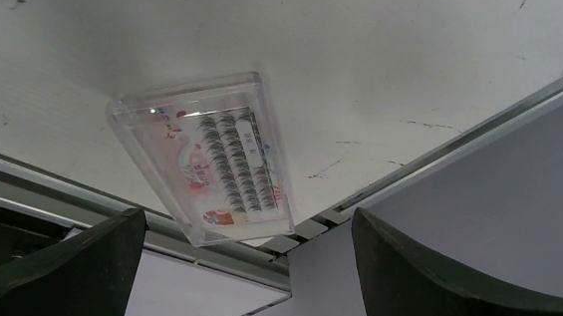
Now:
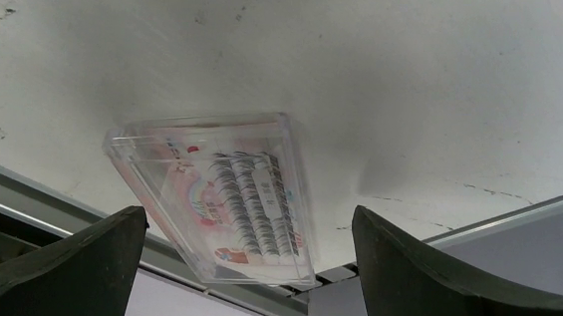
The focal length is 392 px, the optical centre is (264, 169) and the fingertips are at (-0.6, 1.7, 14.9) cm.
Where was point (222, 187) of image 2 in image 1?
[208, 147]
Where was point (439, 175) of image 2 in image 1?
[387, 115]
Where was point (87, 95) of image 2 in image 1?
[88, 72]
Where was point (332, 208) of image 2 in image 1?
[303, 156]
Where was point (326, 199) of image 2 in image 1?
[297, 148]
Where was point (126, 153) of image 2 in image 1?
[125, 122]
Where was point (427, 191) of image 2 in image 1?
[379, 131]
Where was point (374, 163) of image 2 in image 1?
[334, 110]
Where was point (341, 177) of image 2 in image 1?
[308, 126]
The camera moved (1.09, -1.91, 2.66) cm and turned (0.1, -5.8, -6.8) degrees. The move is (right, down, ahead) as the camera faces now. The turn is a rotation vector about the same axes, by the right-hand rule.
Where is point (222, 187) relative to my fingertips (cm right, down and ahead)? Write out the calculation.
In image 1: (208, 147)
Lens distortion: small
With the camera's turn undone = (208, 147) rotated by (-0.1, 5.8, 6.8) degrees = (251, 144)
Shift in y = 144 - 187 = -43 px
Pixels from centre = 144 - 169 = -25 px
Depth = (focal length * move down - pixels from centre * move ahead) / shift = (392 * (-1.91) - (-25) * 2.66) / (-43) = (-748.72 - (-66.5)) / (-43) = -682.22 / (-43) = 15.9 cm
Right of the camera = (x - centre x) * depth / focal length = (222 - 264) * 15.9 / 392 = -1.7 cm
Down from the camera = (y - centre y) * depth / focal length = (187 - 169) * 15.9 / 392 = 0.7 cm
From the fingertips = (right, down, depth) - fingertips = (-1.7, 0.7, 15.9) - (-0.6, 1.7, 14.9) = (-1.1, -1.0, 1.0) cm
Between the fingers? maybe
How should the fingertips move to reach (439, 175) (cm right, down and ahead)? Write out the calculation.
In image 1: (387, 115)
Lens distortion: small
With the camera's turn undone = (387, 115) rotated by (-0.1, 5.8, 6.8) degrees = (438, 132)
Shift in y = 132 - 175 = -43 px
Pixels from centre = 132 - 169 = -37 px
Depth = (focal length * move down - pixels from centre * move ahead) / shift = (392 * (-1.91) - (-37) * 2.66) / (-43) = (-748.72 - (-98.42)) / (-43) = -650.3 / (-43) = 15.1 cm
Right of the camera = (x - centre x) * depth / focal length = (439 - 264) * 15.1 / 392 = 6.7 cm
Down from the camera = (y - centre y) * depth / focal length = (175 - 169) * 15.1 / 392 = 0.2 cm
From the fingertips = (right, down, depth) - fingertips = (6.7, 0.2, 15.1) - (-0.6, 1.7, 14.9) = (7.3, -1.5, 0.2) cm
Between the fingers? no
